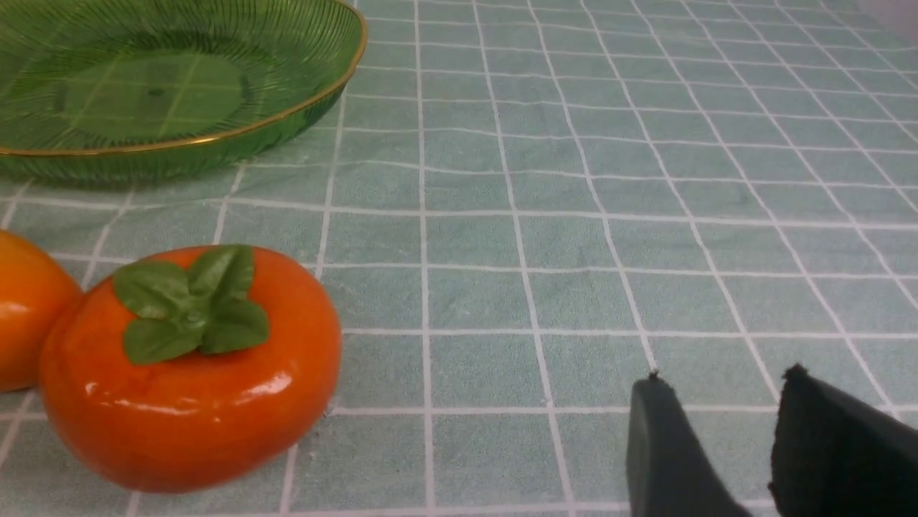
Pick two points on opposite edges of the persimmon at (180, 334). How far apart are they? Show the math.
True size: about 7.6 cm
Opposite edges: (152, 256), (233, 478)
Apparent size = sqrt((233 - 152)^2 + (478 - 256)^2) = 236 px
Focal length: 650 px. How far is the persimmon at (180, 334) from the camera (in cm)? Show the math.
Depth = focal length * true size / apparent size = 650 * 7.6 / 236 = 20.9 cm
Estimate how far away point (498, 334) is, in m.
0.28
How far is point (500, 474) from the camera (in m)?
0.23
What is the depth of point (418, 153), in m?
0.37
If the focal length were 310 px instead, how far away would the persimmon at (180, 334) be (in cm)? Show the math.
Depth = focal length * true size / apparent size = 310 * 7.6 / 236 = 10.0 cm
